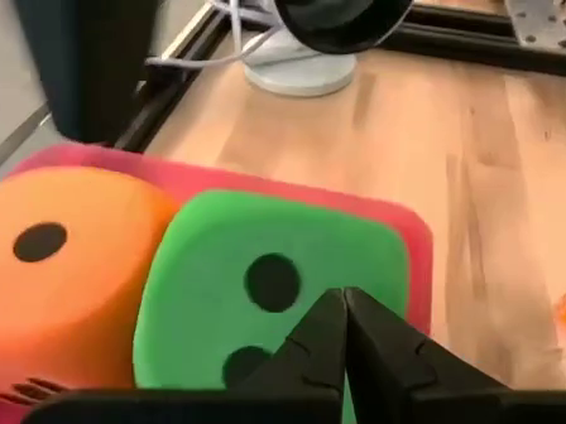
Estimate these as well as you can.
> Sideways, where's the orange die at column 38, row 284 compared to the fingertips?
3.8 inches to the left
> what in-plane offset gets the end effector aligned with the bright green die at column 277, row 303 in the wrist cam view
0.8 inches to the left; 0.3 inches down
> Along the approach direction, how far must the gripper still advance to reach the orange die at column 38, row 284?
0.8 inches
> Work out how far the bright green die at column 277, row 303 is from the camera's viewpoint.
4.9 inches
